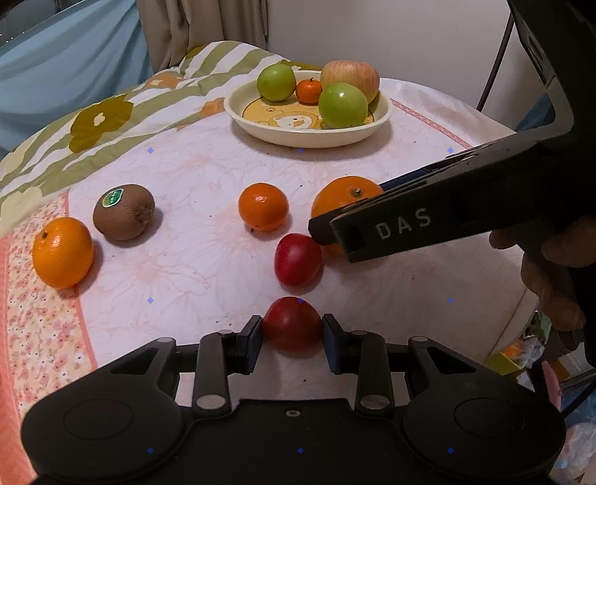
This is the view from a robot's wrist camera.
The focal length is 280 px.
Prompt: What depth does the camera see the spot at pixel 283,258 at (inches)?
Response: ~6.8 inches

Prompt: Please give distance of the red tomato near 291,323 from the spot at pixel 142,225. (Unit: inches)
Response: ~5.8 inches

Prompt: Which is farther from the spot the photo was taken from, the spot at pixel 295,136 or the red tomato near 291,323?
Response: the spot at pixel 295,136

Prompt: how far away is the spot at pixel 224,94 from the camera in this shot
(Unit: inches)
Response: ~28.8 inches

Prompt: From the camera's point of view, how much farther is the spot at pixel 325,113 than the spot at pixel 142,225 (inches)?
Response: ~2.5 inches

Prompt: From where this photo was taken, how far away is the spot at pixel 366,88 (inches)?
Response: ~10.7 inches

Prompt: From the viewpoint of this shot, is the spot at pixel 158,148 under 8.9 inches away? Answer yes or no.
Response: no

